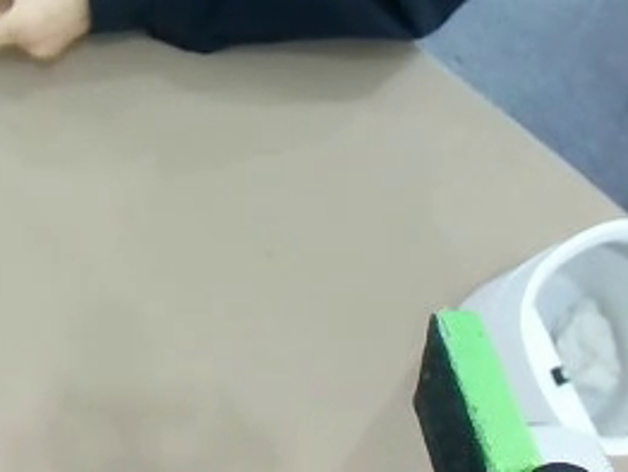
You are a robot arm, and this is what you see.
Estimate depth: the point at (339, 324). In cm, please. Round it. 61 cm
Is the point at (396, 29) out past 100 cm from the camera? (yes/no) No
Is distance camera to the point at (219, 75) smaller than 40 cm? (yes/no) No
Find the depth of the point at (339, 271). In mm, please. 615 mm
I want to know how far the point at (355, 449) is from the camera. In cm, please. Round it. 59 cm
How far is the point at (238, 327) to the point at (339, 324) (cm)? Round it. 7 cm
